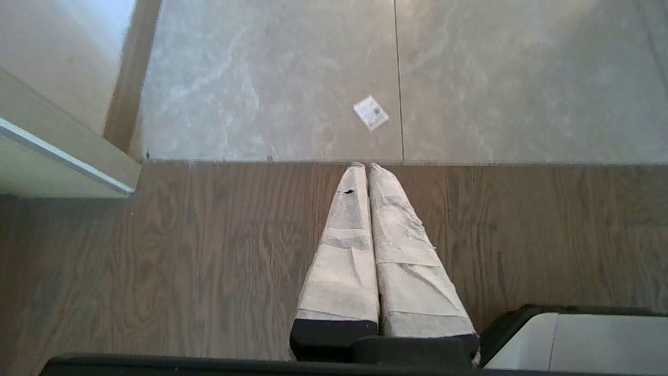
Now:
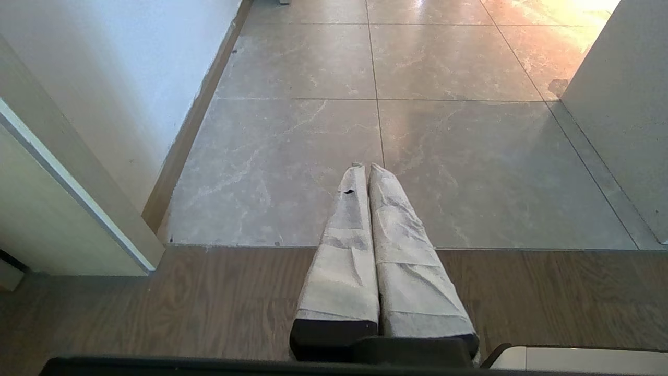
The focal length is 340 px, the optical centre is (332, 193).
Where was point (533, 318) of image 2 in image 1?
[553, 242]
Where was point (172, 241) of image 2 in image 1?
[149, 156]
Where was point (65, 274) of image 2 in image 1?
[36, 196]
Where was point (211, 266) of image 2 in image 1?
[196, 185]
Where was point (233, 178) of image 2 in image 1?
[212, 74]
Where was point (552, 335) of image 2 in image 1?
[570, 261]
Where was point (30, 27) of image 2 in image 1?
out of view
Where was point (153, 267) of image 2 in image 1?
[132, 189]
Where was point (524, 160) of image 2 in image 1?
[576, 44]
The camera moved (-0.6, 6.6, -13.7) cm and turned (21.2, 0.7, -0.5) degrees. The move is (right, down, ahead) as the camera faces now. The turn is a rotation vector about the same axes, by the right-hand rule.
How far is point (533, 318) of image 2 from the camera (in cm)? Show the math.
Same point in image 1: (553, 242)
Lens distortion: small
With the camera's turn undone = (553, 242) rotated by (-21.2, -0.7, 0.5) degrees = (576, 386)
Parallax in y = 386 - 318 = 68 px
Pixels from centre = 386 - 193 = 193 px
Depth = (focal length * move down - pixels from centre * move ahead) / parallax = (340 * 6.6 - 193 * (-13.7)) / 68 = (2244 - (-2644.1)) / 68 = 4888.1 / 68 = 71.9 cm
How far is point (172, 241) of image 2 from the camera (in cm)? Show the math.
Same point in image 1: (149, 156)
Lens distortion: small
With the camera's turn undone = (149, 156) rotated by (-21.2, -0.7, 0.5) degrees = (138, 283)
Parallax in y = 283 - 241 = 42 px
Pixels from centre = 283 - 193 = 90 px
Depth = (focal length * move down - pixels from centre * move ahead) / parallax = (340 * 6.6 - 90 * (-13.7)) / 42 = (2244 - (-1233)) / 42 = 3477 / 42 = 82.8 cm
